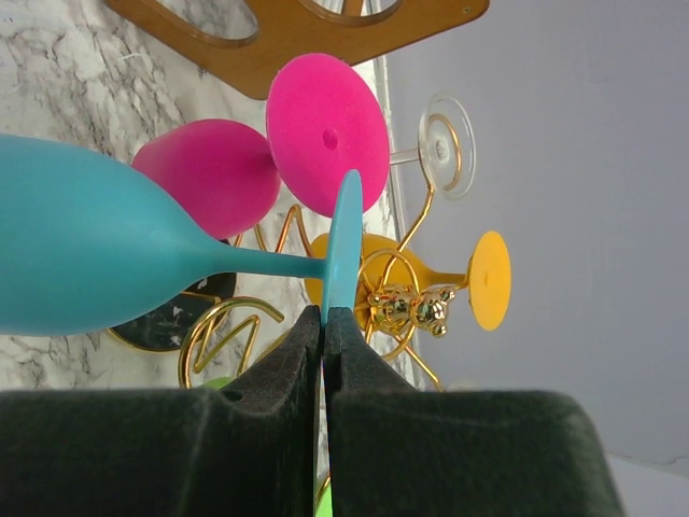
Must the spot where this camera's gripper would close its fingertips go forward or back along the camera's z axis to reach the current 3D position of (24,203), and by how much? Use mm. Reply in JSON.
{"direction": "back", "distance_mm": 18}

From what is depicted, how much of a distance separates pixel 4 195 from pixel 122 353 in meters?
0.329

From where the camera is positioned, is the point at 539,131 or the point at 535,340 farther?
the point at 535,340

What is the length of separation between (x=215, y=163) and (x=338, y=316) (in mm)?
146

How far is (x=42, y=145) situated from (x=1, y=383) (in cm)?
30.4

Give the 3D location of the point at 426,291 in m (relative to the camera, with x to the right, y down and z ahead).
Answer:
(0.043, 0.017, 0.229)

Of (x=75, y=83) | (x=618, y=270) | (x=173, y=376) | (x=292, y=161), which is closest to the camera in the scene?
(x=292, y=161)

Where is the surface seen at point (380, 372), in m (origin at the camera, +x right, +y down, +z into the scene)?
(0.007, 0.023, 0.087)

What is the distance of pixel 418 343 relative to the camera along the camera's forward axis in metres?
0.823

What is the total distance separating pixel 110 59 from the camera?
1.321ft

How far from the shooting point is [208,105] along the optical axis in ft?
1.573

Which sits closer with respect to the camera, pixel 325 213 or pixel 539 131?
pixel 325 213

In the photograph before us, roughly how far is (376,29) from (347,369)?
35.7cm

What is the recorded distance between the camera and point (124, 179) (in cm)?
15.4

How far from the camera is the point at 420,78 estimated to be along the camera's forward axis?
0.698 meters

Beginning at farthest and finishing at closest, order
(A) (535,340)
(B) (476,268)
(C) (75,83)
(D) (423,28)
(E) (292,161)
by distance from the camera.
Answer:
(A) (535,340)
(C) (75,83)
(D) (423,28)
(B) (476,268)
(E) (292,161)

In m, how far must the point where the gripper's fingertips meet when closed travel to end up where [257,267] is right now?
0.034

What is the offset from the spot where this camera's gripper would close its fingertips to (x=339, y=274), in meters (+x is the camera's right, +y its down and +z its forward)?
(0.004, -0.013, 0.005)

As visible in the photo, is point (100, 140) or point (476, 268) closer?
point (476, 268)

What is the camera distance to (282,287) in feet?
1.855

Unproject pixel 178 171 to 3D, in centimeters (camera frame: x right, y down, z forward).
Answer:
(-9.7, -5.1, 24.4)

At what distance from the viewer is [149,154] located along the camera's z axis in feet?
0.880

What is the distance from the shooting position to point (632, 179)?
21.21 inches

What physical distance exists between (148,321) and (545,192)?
54.6cm

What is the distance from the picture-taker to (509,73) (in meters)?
0.607

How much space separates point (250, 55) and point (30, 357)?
34.9 cm

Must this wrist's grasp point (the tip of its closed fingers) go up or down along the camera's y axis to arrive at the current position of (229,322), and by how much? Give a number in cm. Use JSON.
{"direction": "down", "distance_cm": 5.5}
